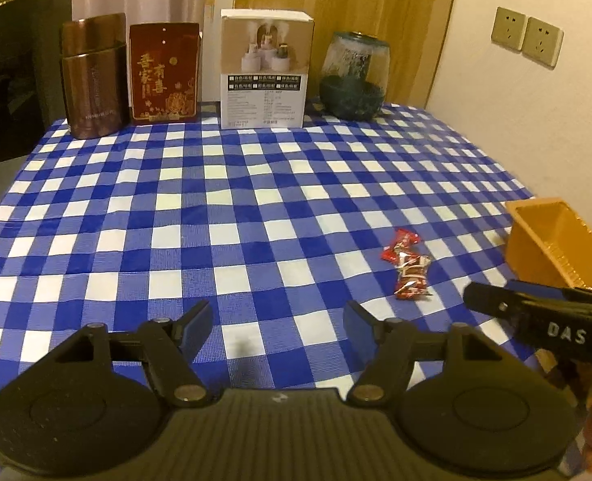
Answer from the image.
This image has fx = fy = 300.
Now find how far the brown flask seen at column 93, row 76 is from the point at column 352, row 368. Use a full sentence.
Measured point to point, the point at column 352, row 368 and the brown flask seen at column 93, row 76 are 19.4 inches apart.
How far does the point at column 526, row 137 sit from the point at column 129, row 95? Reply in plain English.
Straight-line distance, the point at column 129, row 95 to the point at column 526, row 137: 29.1 inches.
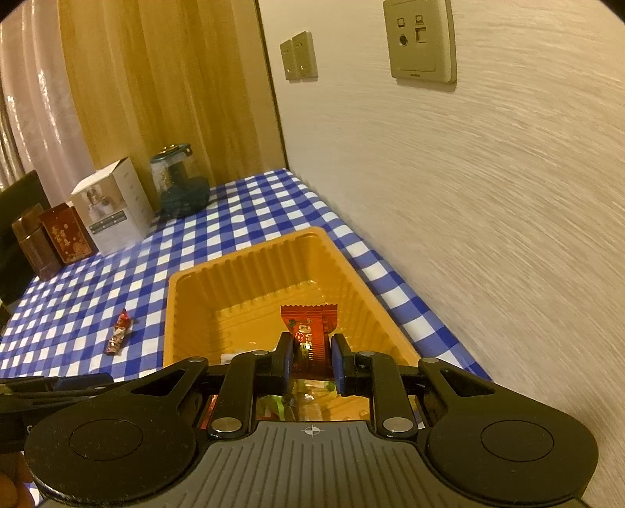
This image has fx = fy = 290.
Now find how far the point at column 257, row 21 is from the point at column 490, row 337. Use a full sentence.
Measured point to point, the point at column 490, row 337 and the point at column 257, row 21 are 31.9 inches apart.
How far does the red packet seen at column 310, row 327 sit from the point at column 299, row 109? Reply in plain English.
Straight-line distance, the point at column 299, row 109 to the red packet seen at column 310, row 327: 21.0 inches.
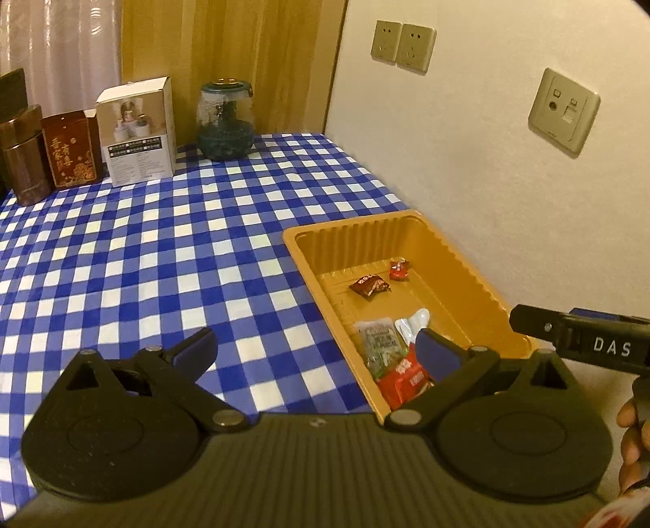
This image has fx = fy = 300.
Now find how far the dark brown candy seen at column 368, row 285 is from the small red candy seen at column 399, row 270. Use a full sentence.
Measured point to point, the small red candy seen at column 399, row 270 and the dark brown candy seen at column 368, row 285 are 2.2 inches apart.
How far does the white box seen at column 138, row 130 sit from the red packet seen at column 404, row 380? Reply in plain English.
Straight-line distance, the red packet seen at column 404, row 380 to the white box seen at column 138, row 130: 22.3 inches.
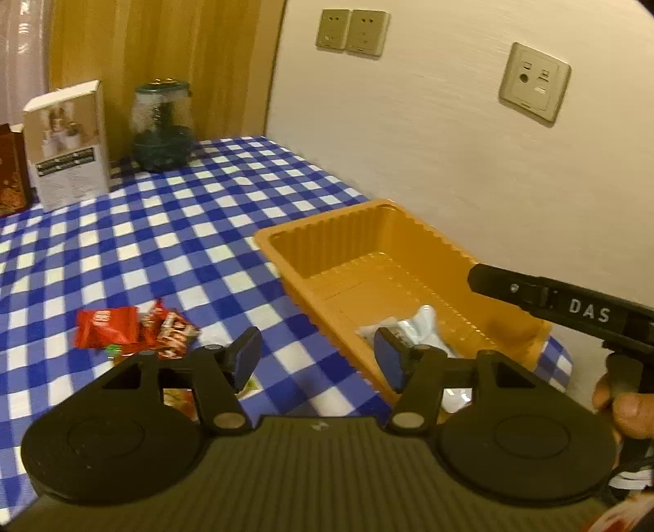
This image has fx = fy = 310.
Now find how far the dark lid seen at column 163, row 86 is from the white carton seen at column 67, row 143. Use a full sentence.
Measured point to point, the white carton seen at column 67, row 143 and the dark lid seen at column 163, row 86 are 7.7 inches apart.
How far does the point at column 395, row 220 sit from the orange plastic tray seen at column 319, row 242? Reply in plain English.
Straight-line distance, the orange plastic tray seen at column 319, row 242 to the point at column 395, row 220: 4.8 inches.
